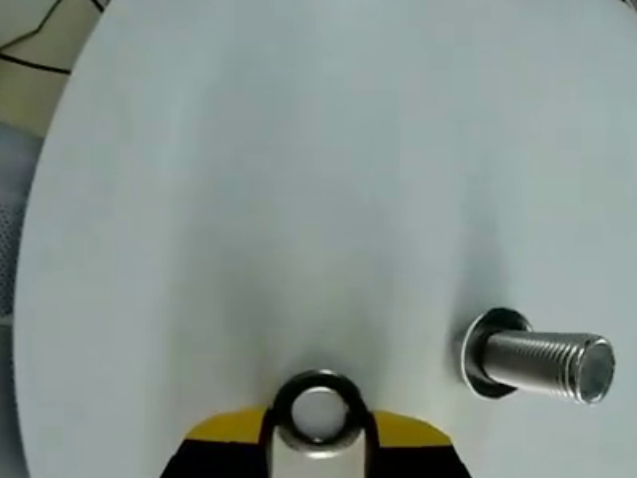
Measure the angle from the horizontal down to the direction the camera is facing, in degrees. 77
